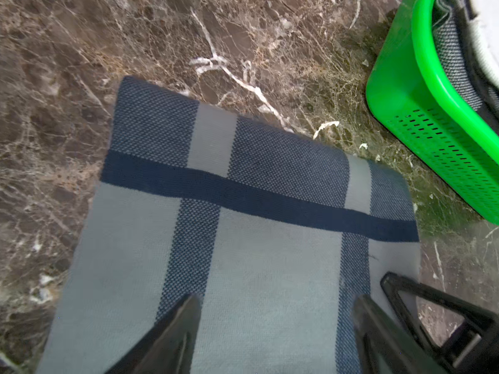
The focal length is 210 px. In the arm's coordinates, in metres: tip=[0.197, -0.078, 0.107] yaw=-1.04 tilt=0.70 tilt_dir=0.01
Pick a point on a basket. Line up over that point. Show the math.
Basket: at (414, 100)
Where the gripper would land: (235, 263)
Error right in the picture ≈ 0.154 m
Error up in the picture ≈ 0.138 m
Picture right, in the arm's axes = (cos(yaw), sin(yaw)) = (cos(-1.04), sin(-1.04)) = (0.506, -0.862)
Picture up, in the arm's axes = (-sin(yaw), cos(yaw)) = (0.862, 0.506)
Move = error right · picture right + error up · picture up = 0.154 · (0.506, -0.862) + 0.138 · (0.862, 0.506) = (0.197, -0.063) m
New position = tip + move = (0.197, -0.078) + (0.197, -0.063) = (0.394, -0.141) m
Length of the move = √(0.197² + (-0.063)²) = 0.207 m
Lined up before moving (within 0.02 m)? 0.207 ≥ 0.02, so no
